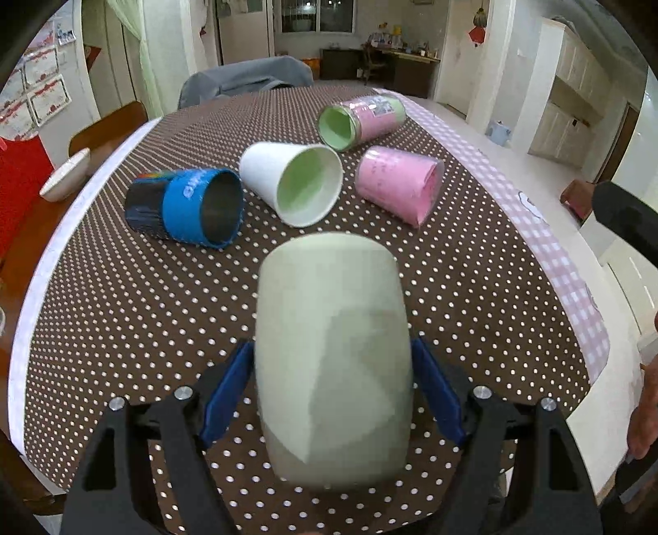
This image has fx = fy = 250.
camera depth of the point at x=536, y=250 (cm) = 22.2
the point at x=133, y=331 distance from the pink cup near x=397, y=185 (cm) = 25.0
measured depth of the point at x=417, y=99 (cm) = 297.4
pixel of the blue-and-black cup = x=185, y=210
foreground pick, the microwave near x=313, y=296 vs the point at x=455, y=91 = no microwave in this image
